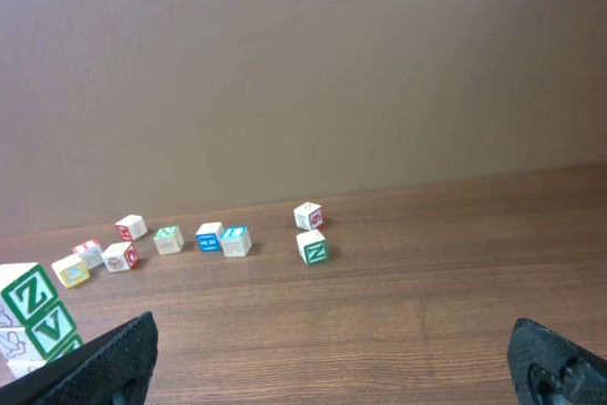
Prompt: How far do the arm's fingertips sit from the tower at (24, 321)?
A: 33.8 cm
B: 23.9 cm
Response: B: 23.9 cm

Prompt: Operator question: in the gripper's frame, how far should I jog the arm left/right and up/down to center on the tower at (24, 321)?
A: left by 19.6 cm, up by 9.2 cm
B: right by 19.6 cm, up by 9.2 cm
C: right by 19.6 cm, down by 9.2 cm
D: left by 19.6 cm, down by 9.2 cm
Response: D: left by 19.6 cm, down by 9.2 cm

